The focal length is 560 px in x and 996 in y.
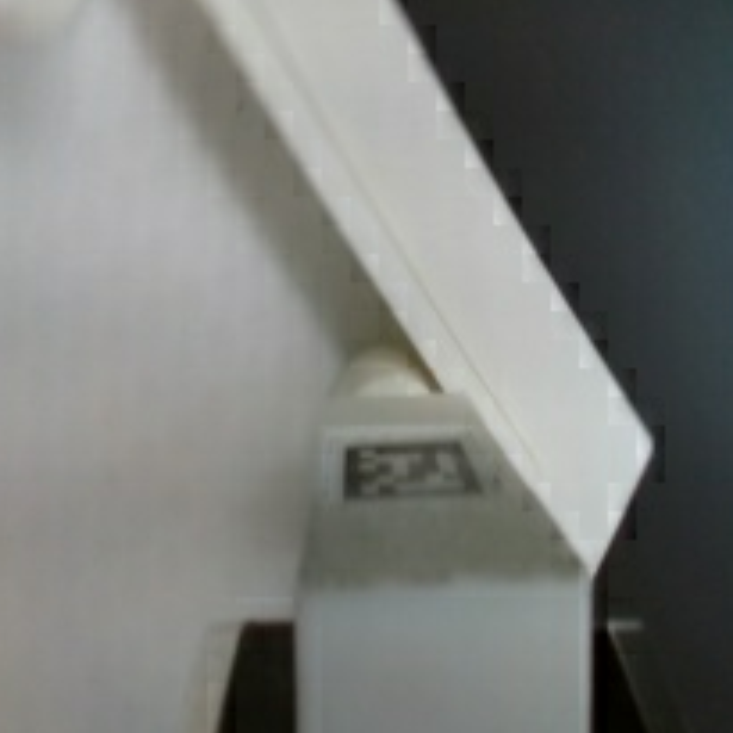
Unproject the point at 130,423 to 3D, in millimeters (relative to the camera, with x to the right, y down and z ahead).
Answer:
(-63, 9, 153)

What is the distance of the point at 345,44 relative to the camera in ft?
0.398

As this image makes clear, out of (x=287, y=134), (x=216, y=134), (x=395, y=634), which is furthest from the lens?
(x=216, y=134)

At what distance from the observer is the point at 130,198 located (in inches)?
5.84

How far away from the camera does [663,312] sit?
159 millimetres

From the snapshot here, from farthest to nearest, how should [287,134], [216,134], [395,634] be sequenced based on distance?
[216,134] → [287,134] → [395,634]

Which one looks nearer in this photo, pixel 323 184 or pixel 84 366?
pixel 323 184

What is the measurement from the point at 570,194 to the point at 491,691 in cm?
11.2

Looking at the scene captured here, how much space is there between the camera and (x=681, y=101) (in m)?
0.155

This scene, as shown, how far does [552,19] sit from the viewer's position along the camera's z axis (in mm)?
151

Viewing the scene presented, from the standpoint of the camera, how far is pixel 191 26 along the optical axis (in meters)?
0.146

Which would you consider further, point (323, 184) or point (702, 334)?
point (702, 334)

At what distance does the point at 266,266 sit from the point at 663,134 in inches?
4.39

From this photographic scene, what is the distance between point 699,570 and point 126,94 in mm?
177

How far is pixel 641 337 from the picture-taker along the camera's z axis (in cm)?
15.9

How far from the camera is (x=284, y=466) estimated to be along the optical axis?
0.156m

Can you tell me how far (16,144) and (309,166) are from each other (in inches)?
3.13

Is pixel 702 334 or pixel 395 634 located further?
pixel 702 334

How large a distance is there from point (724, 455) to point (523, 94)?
85mm

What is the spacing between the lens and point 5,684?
0.513ft

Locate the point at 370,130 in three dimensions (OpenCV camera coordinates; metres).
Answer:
(0.001, -0.029, 0.123)

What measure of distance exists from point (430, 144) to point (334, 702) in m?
0.079

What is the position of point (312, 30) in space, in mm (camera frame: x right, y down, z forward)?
(-11, -41, 121)
